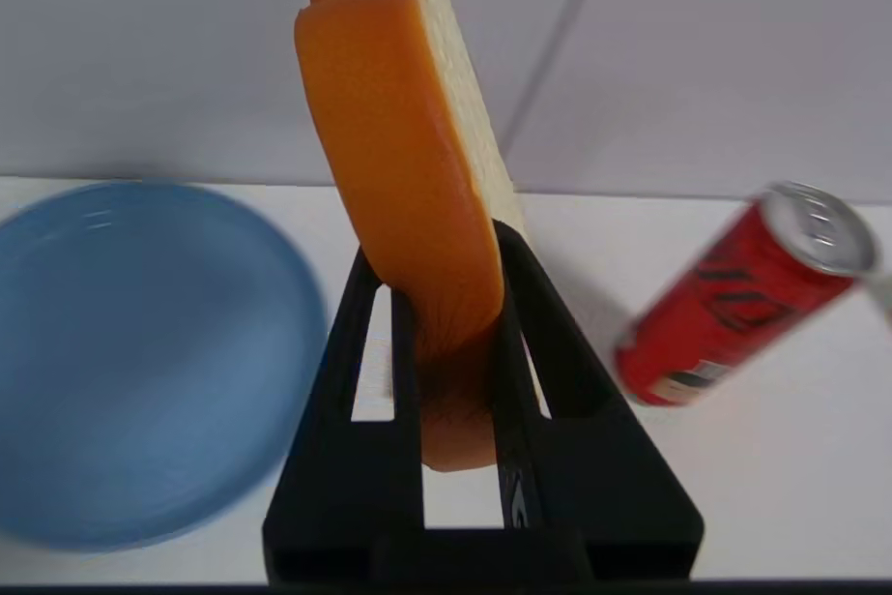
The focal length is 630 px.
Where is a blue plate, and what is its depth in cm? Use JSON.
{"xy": [99, 353], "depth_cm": 32.8}
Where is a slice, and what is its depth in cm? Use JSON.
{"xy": [410, 149], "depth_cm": 10.1}
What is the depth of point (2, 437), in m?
0.293
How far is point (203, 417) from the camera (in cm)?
31.9
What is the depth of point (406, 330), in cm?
10.2
